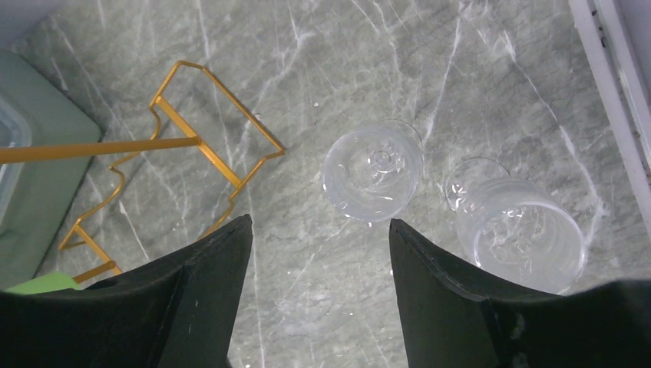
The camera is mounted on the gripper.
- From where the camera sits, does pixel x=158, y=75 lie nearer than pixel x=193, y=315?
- no
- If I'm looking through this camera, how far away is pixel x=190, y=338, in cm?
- 8.7 cm or so.
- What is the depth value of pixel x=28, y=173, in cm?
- Estimated at 39.1 cm.
